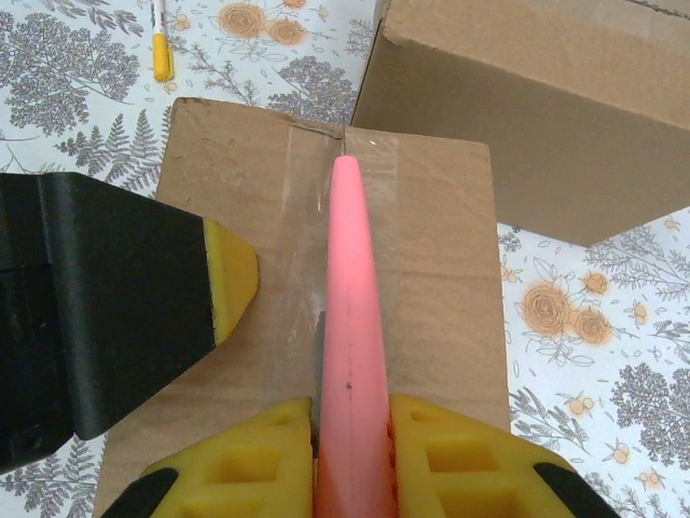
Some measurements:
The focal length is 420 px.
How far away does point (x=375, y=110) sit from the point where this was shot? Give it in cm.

25.7 cm

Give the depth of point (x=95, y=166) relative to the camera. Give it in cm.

31.9 cm

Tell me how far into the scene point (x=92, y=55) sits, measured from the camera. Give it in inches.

13.6 in

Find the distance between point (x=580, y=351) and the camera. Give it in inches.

13.4 in

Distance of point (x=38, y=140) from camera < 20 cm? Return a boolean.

false

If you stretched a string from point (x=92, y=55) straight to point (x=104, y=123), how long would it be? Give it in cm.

6.6 cm

